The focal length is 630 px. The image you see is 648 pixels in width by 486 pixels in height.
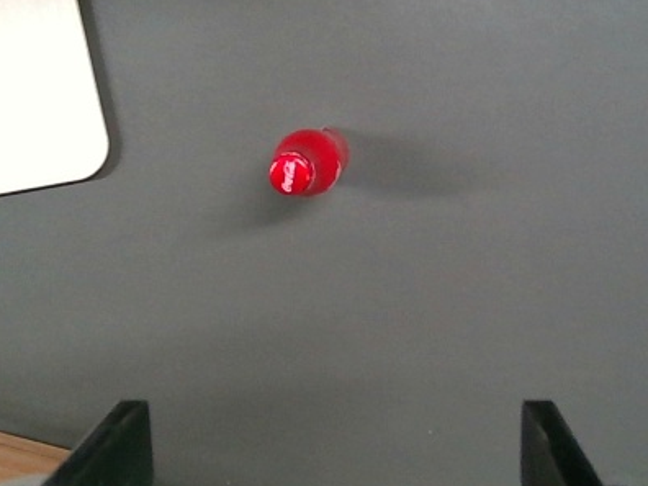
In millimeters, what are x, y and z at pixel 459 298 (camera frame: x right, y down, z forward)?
(133, 54, 619)

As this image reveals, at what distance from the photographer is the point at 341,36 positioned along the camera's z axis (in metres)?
0.568

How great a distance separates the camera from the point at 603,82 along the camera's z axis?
1.780 feet

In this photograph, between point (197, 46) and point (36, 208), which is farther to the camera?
point (36, 208)

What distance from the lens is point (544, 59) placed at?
545mm

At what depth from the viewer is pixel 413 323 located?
0.628 metres

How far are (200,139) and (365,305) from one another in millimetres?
226

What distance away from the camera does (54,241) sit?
638mm

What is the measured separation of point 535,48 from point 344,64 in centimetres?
17.5

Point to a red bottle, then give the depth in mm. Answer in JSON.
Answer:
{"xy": [305, 164], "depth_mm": 408}

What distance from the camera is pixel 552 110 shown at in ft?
1.822

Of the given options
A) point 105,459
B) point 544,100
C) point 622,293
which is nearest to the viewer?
point 105,459

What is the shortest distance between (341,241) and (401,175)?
0.087 m

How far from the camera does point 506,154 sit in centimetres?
57.2

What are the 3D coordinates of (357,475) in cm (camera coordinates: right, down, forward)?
(3.5, 23.8, 66.4)

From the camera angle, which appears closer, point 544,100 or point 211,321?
point 544,100

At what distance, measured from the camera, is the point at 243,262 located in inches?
24.76

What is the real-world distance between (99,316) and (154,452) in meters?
0.152
